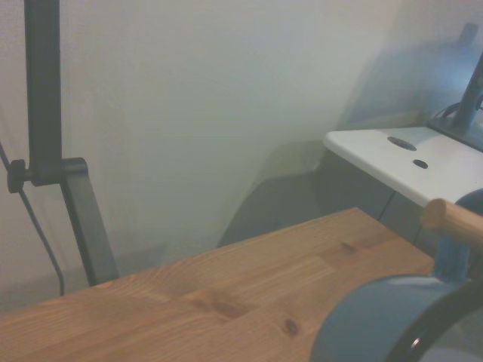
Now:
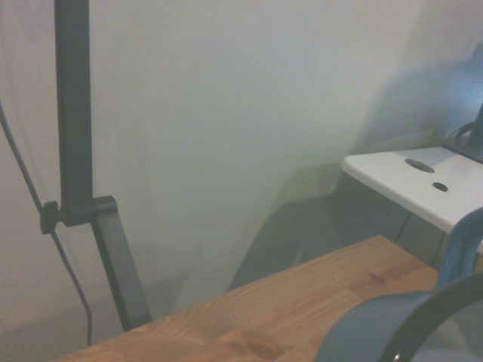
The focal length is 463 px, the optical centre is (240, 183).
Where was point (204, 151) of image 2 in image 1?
[183, 122]
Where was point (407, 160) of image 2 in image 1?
[389, 137]
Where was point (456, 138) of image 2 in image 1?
[442, 119]
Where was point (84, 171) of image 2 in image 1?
[51, 129]
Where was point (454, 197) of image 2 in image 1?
[434, 174]
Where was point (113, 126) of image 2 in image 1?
[88, 90]
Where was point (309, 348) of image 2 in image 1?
[273, 308]
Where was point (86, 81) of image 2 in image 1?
[52, 35]
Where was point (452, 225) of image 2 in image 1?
[428, 199]
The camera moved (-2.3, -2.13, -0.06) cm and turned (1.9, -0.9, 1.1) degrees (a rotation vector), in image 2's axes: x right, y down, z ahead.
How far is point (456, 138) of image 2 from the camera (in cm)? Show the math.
Same point in image 1: (442, 119)
Lens distortion: small
Without the rotation = (442, 119) rotated by (-1.9, 0.9, -1.1) degrees = (449, 130)
Shift in y = 130 - 138 = -8 px, too small to triangulate
Depth by eye: about 139.6 cm
